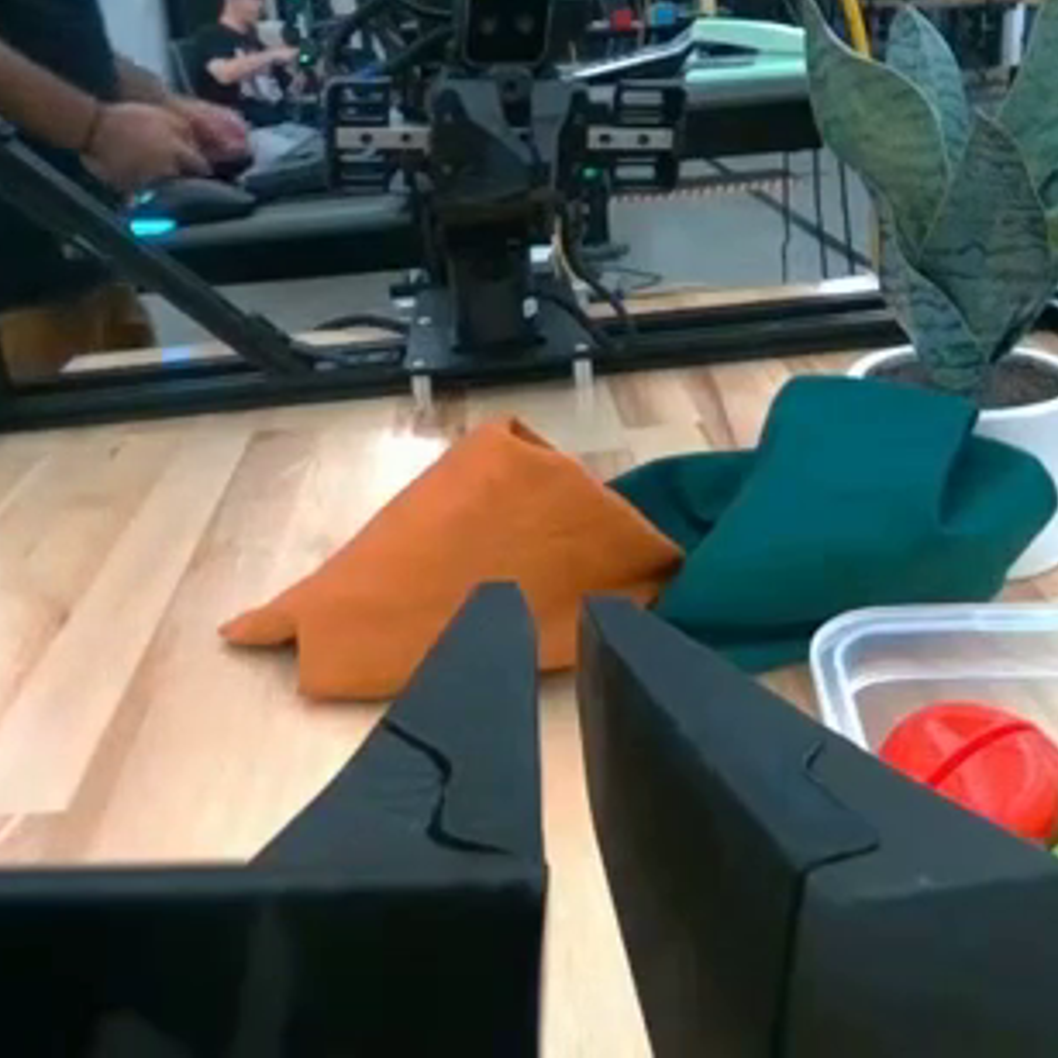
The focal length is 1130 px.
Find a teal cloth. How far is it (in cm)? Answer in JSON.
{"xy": [877, 508], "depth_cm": 39.4}
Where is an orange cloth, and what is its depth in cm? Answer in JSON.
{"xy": [501, 518], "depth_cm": 41.2}
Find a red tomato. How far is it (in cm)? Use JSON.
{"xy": [970, 749], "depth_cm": 28.6}
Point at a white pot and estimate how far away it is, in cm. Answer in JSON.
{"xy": [1045, 425], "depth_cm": 43.6}
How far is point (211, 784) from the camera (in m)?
0.396
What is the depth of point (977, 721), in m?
0.294
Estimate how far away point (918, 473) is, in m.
0.395
